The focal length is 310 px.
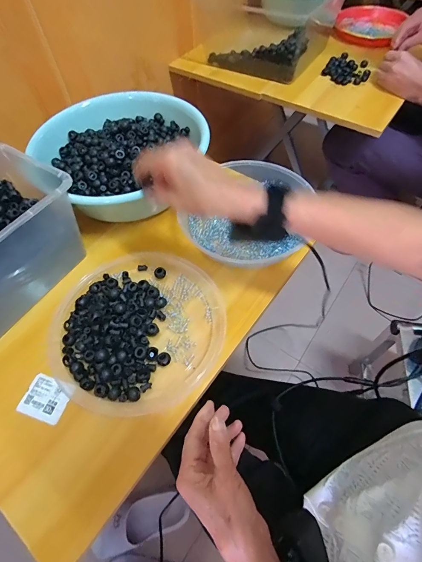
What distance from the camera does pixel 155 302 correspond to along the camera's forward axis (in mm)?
441

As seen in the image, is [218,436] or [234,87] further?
[234,87]

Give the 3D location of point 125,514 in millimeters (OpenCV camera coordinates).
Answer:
(-192, 525, 703)

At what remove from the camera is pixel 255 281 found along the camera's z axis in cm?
48.2

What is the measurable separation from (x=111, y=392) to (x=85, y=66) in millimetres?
683

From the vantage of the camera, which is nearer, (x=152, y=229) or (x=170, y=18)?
(x=152, y=229)

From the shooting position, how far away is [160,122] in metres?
0.615

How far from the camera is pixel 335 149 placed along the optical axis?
30.99 inches

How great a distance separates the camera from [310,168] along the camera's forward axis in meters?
1.088

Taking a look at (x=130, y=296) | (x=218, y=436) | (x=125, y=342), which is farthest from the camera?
(x=130, y=296)

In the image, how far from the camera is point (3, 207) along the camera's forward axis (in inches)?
19.91

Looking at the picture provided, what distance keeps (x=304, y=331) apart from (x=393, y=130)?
1.845ft

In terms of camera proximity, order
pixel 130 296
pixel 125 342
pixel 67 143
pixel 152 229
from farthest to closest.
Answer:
pixel 67 143
pixel 152 229
pixel 130 296
pixel 125 342

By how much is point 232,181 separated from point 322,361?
70.9 cm

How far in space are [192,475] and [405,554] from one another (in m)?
0.194

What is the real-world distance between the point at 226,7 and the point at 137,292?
34.90 inches

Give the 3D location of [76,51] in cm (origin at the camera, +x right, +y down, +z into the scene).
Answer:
(-27.8, -47.3, 64.7)

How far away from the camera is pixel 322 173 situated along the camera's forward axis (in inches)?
41.98

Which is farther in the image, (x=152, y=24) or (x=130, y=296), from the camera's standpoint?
(x=152, y=24)

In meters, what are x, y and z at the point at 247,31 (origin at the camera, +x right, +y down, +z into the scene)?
(0.106, -0.720, 0.904)

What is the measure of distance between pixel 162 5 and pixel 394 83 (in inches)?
22.62

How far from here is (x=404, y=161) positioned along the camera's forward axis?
0.730m

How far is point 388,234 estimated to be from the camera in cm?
30.4
